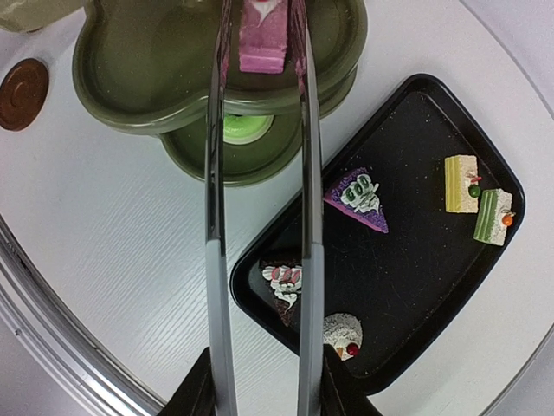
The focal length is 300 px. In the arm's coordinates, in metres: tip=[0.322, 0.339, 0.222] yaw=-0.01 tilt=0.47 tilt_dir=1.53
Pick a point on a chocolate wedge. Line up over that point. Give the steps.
Chocolate wedge: pixel (281, 286)
Going straight down, the gripper lands at: (266, 264)
Error right in the picture: about 0.014 m
Error up in the picture: about -0.022 m
Picture right, in the arm's axes = (cos(yaw), sin(yaw)) = (cos(-0.01), sin(-0.01)) = (1.000, -0.010)
Picture up, in the arm's axes = (-sin(yaw), cos(yaw)) = (0.010, 1.000)
Move = error right * picture right + error up * picture up = 0.014 * (1.000, -0.010) + (-0.022) * (0.010, 1.000) = (0.014, -0.022) m
Target = tip + move = (0.322, 0.339) + (0.014, -0.022) = (0.336, 0.317) m
Length of the move = sqrt(0.014^2 + (-0.022)^2) = 0.026 m
Lined up to begin with (within 0.02 m)? 0.026 >= 0.02, so no
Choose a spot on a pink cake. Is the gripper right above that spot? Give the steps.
Pink cake: pixel (262, 35)
Going straight down, the gripper lands at: (266, 264)
Error right in the picture: about 0.000 m
Error up in the picture: about 0.148 m
Picture right, in the arm's axes = (cos(yaw), sin(yaw)) = (cos(-0.01), sin(-0.01)) = (1.000, -0.010)
Picture up, in the arm's axes = (-sin(yaw), cos(yaw)) = (0.010, 1.000)
Move = error right * picture right + error up * picture up = 0.000 * (1.000, -0.010) + 0.148 * (0.010, 1.000) = (0.001, 0.148) m
Target = tip + move = (0.322, 0.339) + (0.001, 0.148) = (0.323, 0.487) m
Length of the move = sqrt(0.001^2 + 0.148^2) = 0.148 m
Lined up (within 0.02 m)? 0.148 >= 0.02, so no
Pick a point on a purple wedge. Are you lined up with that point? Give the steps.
Purple wedge: pixel (359, 195)
Going straight down, the gripper lands at: (266, 264)
Error right in the picture: about 0.091 m
Error up in the picture: about 0.064 m
Picture right, in the arm's axes = (cos(yaw), sin(yaw)) = (cos(-0.01), sin(-0.01)) = (1.000, -0.010)
Picture up, in the arm's axes = (-sin(yaw), cos(yaw)) = (0.010, 1.000)
Move = error right * picture right + error up * picture up = 0.091 * (1.000, -0.010) + 0.064 * (0.010, 1.000) = (0.092, 0.063) m
Target = tip + move = (0.322, 0.339) + (0.092, 0.063) = (0.414, 0.402) m
Length of the move = sqrt(0.092^2 + 0.063^2) = 0.112 m
Lined up (within 0.02 m)? 0.112 >= 0.02, so no
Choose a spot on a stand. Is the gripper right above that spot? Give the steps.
Stand: pixel (130, 78)
Going straight down, the gripper lands at: (266, 264)
Error right in the picture: about -0.093 m
Error up in the picture: about 0.145 m
Picture right, in the arm's axes = (cos(yaw), sin(yaw)) = (cos(-0.01), sin(-0.01)) = (1.000, -0.010)
Picture up, in the arm's axes = (-sin(yaw), cos(yaw)) = (0.010, 1.000)
Move = error right * picture right + error up * picture up = -0.093 * (1.000, -0.010) + 0.145 * (0.010, 1.000) = (-0.092, 0.146) m
Target = tip + move = (0.322, 0.339) + (-0.092, 0.146) = (0.230, 0.485) m
Length of the move = sqrt((-0.092)^2 + 0.146^2) = 0.173 m
Lined up (within 0.02 m)? 0.173 >= 0.02, so no
